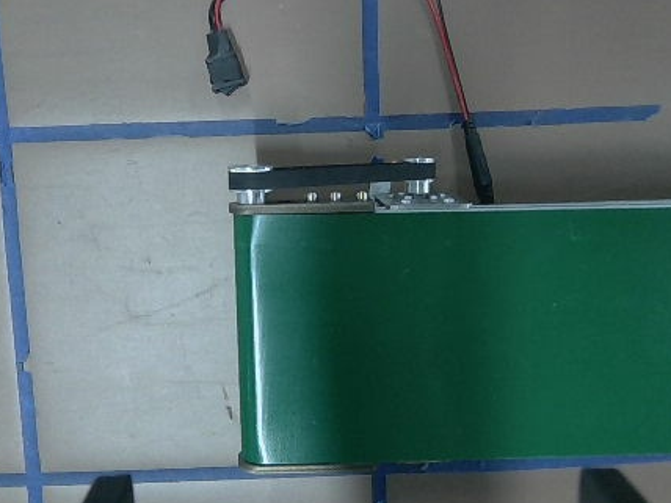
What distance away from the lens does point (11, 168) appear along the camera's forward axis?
1.509ft

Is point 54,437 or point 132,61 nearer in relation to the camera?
point 132,61

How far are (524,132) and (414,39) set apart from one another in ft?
0.31

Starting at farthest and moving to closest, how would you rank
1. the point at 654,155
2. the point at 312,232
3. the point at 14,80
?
the point at 654,155
the point at 14,80
the point at 312,232

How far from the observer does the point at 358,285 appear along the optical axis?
414 millimetres

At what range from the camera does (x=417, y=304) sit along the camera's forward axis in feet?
1.37

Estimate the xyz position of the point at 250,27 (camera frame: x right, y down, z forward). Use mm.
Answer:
(-54, -142, 453)

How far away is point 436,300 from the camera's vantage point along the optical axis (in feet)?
1.38

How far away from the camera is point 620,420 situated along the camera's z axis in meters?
0.44

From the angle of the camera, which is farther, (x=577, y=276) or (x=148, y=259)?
(x=148, y=259)

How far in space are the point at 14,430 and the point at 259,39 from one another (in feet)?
1.03

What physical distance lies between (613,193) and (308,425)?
0.25m

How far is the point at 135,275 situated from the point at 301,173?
146 millimetres

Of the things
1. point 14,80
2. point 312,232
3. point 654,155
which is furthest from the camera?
point 654,155

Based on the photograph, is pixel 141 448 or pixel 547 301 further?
pixel 141 448

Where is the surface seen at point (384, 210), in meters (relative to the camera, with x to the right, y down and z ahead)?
(0.027, -0.023, 0.408)

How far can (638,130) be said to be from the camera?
1.585 ft

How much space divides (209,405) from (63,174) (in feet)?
0.60

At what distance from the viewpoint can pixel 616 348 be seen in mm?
433

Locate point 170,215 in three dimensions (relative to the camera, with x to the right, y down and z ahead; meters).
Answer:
(-0.109, -0.024, 0.473)

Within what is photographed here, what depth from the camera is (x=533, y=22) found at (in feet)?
1.53

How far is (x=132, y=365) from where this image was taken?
0.49 metres

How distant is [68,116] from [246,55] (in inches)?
4.79
